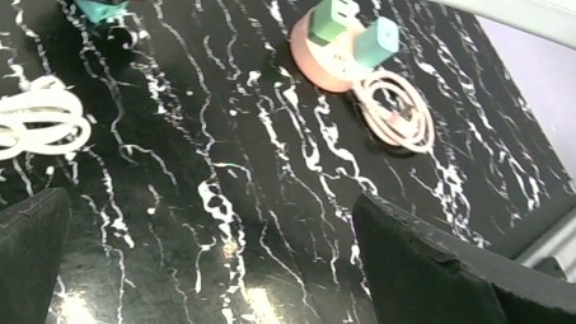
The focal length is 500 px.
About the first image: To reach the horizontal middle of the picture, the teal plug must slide left.
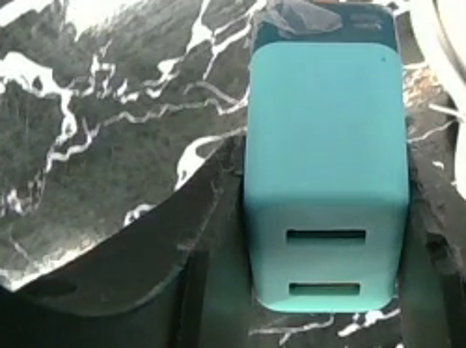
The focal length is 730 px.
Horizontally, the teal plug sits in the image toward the right.
